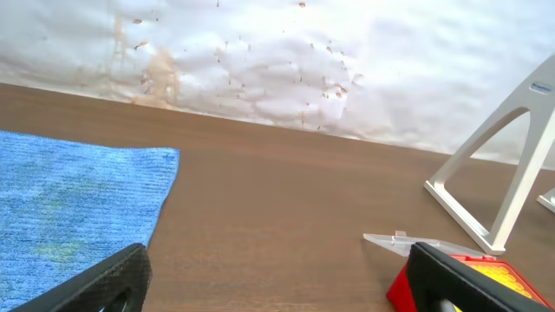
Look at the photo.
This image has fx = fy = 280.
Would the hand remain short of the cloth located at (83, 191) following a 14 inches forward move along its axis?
No.
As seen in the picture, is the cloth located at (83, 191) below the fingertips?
No.
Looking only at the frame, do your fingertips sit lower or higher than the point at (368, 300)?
Higher.
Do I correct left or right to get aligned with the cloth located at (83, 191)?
left
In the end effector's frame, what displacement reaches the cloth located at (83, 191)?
Left by 9.4 inches, then down by 4.4 inches, then forward by 7.6 inches.
